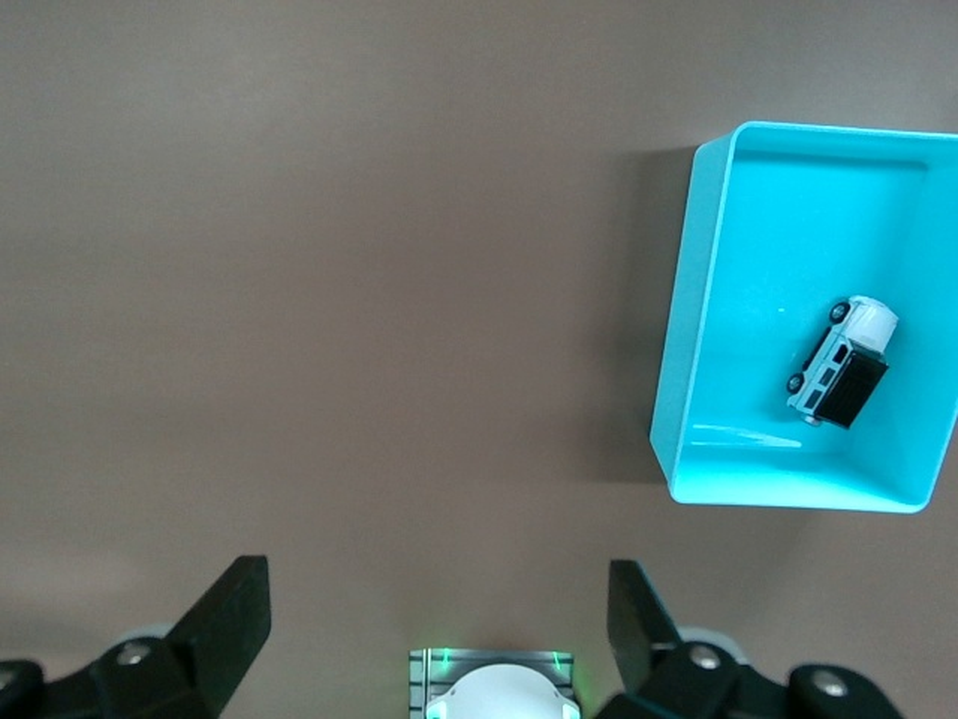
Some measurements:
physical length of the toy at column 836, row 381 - 13.1 cm
